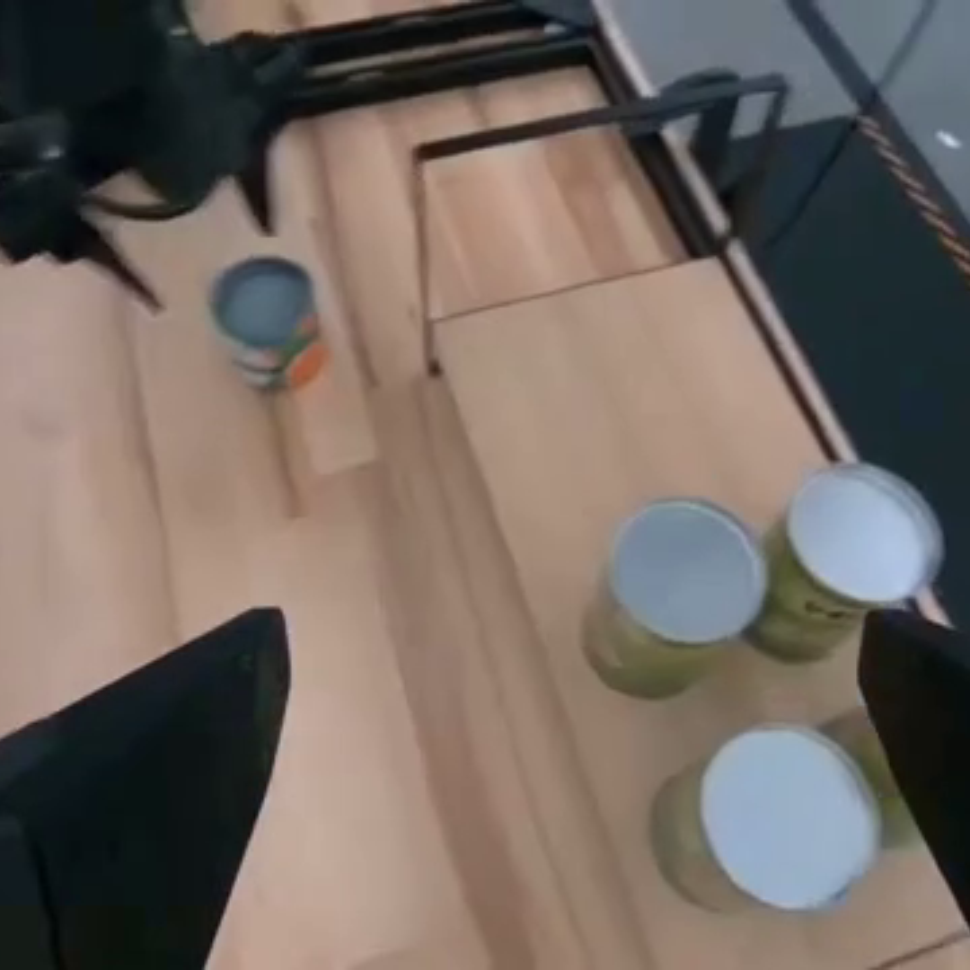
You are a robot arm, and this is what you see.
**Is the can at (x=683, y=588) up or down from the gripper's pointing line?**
down

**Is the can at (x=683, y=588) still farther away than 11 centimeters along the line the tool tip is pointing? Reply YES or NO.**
YES

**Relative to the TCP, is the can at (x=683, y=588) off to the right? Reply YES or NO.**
YES

